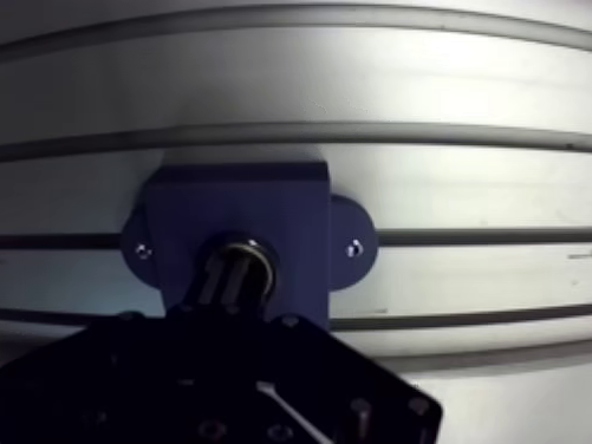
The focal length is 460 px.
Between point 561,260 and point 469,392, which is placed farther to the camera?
point 469,392

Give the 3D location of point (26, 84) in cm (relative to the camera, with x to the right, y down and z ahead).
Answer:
(-12.7, -6.5, 17.8)

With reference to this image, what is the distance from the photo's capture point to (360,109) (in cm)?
18.3

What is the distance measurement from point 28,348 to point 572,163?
0.330 meters

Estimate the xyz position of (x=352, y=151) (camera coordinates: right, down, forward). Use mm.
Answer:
(24, -30, 191)

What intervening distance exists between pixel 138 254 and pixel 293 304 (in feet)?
0.249

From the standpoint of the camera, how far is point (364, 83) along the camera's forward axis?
0.178m

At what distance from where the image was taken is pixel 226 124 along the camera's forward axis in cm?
18.9

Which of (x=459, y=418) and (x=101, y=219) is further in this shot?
(x=459, y=418)

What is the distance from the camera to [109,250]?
214 mm

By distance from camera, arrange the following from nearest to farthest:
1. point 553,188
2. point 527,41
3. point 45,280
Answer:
1. point 527,41
2. point 553,188
3. point 45,280

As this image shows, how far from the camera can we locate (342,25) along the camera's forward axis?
169 mm

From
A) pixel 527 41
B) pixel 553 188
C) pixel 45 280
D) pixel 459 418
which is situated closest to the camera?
pixel 527 41

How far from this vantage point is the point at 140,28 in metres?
0.172

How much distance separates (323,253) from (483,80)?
10.1cm

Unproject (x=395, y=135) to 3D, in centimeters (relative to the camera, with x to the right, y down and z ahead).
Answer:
(4.3, -3.8, 19.1)

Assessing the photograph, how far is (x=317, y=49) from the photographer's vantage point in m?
0.173

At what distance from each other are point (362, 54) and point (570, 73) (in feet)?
0.319

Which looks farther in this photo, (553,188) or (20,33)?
(553,188)

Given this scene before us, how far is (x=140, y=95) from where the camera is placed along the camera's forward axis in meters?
0.182

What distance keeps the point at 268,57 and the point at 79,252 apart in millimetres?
135

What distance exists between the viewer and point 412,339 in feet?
0.764

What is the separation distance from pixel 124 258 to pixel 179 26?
108mm
